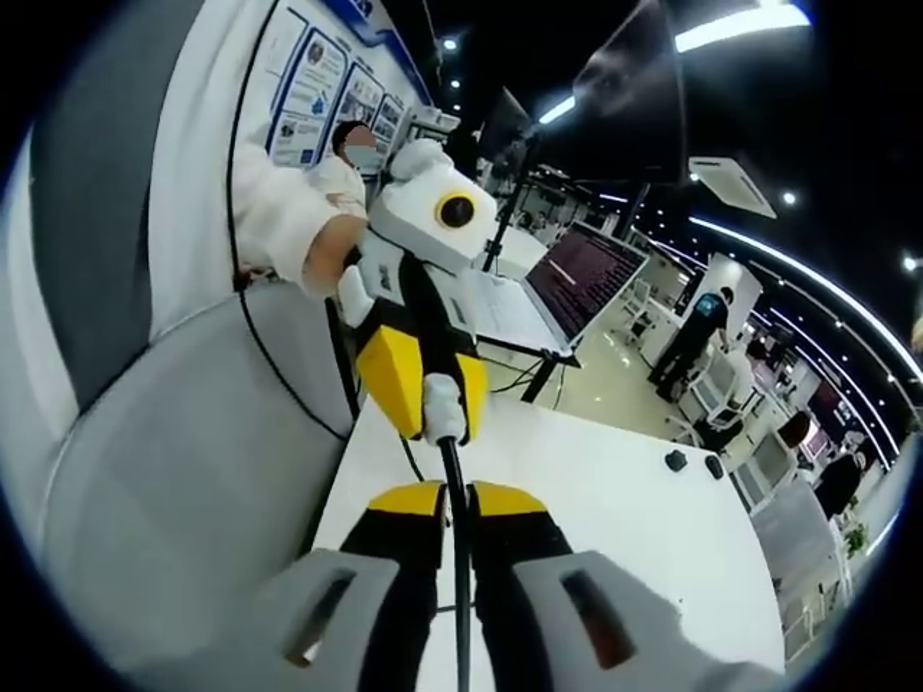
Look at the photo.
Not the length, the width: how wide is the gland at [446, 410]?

Roughly 0.7 inches.

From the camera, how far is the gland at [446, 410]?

I'd say 5.0 inches.

